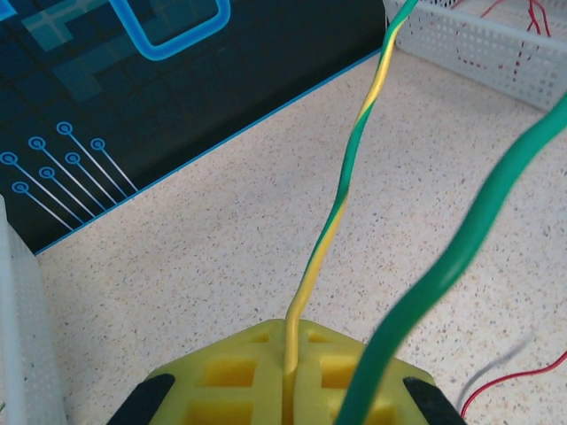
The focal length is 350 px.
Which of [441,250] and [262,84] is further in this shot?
[262,84]

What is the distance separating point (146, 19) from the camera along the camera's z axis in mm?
403

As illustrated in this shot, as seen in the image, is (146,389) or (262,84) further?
(262,84)

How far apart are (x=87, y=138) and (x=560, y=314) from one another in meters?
0.549

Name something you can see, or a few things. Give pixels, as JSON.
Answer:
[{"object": "green strand", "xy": [461, 257]}]

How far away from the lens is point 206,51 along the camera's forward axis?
18.20 inches

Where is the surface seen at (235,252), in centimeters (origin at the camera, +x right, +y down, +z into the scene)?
(-5.7, 4.8, 40.7)

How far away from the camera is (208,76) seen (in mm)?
485

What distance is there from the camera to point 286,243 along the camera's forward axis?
15.62 inches

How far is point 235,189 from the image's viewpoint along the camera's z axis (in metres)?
0.469

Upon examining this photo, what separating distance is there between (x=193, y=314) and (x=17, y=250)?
9.04 inches

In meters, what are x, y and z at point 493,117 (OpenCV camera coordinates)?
(0.271, -0.122, 0.439)

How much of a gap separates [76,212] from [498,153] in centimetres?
57.0

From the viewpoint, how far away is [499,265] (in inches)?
12.86

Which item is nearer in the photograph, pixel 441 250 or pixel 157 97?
pixel 441 250

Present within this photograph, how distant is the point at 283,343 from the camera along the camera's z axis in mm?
76

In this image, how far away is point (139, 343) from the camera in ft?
1.195

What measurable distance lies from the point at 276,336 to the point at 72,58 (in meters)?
0.441
